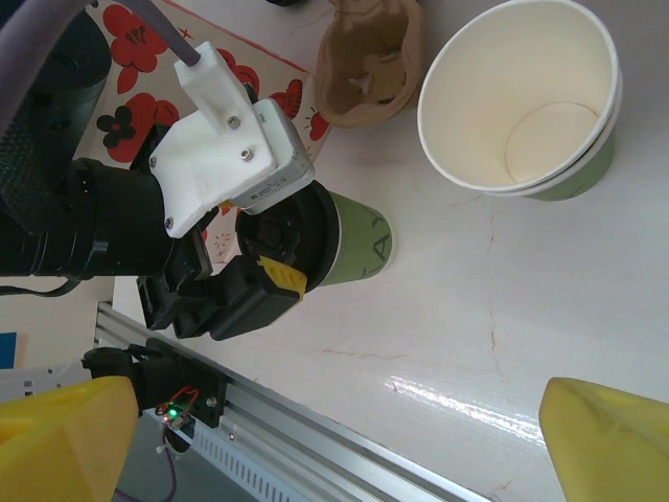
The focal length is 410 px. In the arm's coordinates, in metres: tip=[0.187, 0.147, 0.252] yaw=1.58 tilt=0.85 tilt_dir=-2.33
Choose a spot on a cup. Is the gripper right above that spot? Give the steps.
Cup: at (518, 93)
Where the gripper would land: (559, 323)
Error right in the picture ≈ -0.007 m
Error up in the picture ≈ 0.145 m
Picture right, in the arm's axes = (cos(yaw), sin(yaw)) = (cos(1.58), sin(1.58)) = (-0.009, 1.000)
Picture up, in the arm's axes = (-sin(yaw), cos(yaw)) = (-1.000, -0.009)
Move = error right × picture right + error up × picture up = -0.007 × (-0.009, 1.000) + 0.145 × (-1.000, -0.009) = (-0.145, -0.008) m
New position = tip + move = (0.187, 0.147) + (-0.145, -0.008) = (0.042, 0.139) m
Length of the move = √((-0.145)² + (-0.008)²) = 0.145 m
Lined up (within 0.02 m)? 0.145 ≥ 0.02, so no
